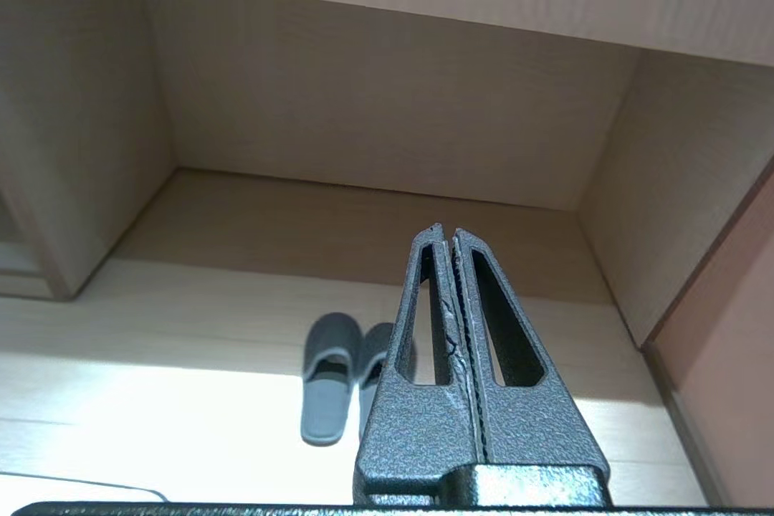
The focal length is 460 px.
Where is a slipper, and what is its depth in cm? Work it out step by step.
Pixel: (333, 341)
Edges: (314, 445), (339, 313)
Size in the image = √((339 − 314)² + (445 − 313)²) = 134 px
True size ≈ 25.4 cm
Depth = focal length × true size ÷ size in the image = 460 × 25.4 ÷ 134 = 87.2 cm
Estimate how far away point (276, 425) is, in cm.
77.1
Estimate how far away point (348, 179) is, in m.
1.315
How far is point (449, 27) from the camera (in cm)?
104.9
